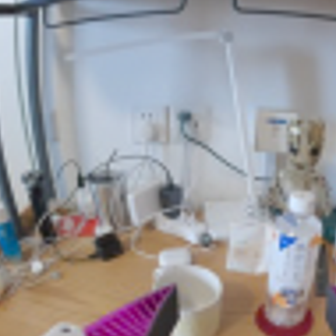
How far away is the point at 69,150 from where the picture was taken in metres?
0.759

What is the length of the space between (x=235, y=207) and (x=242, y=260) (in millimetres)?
192

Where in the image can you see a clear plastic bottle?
(291, 266)

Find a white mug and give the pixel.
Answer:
(196, 306)

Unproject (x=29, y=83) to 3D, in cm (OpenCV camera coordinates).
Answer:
(-34.6, -19.7, 67.3)

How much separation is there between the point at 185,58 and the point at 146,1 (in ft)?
0.508

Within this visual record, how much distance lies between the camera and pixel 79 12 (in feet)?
2.065

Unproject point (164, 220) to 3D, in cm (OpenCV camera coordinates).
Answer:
(-1.0, 11.0, 64.4)

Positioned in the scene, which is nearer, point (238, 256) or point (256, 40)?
point (238, 256)

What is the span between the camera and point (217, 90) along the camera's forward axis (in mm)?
627

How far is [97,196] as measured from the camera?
0.612 meters

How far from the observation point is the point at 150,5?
23.34 inches

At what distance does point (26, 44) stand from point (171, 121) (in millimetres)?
411

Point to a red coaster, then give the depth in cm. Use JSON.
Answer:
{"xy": [284, 334], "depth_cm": 37.0}

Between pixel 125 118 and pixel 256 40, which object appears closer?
pixel 256 40

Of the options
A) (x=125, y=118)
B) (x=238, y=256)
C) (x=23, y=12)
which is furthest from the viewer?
(x=125, y=118)

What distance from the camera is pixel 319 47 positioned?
21.52 inches

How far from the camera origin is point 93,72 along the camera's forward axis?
672 mm

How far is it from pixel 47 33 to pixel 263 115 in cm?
54.6

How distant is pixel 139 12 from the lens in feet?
1.974
